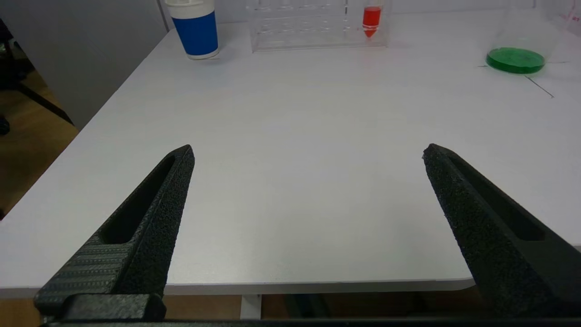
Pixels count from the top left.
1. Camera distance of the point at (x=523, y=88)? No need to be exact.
392 mm
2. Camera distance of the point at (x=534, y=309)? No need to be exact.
65 mm
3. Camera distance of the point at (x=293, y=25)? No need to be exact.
574 mm
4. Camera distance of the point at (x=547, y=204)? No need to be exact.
252 mm
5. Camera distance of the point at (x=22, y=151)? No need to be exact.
1662 mm
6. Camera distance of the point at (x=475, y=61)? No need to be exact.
458 mm
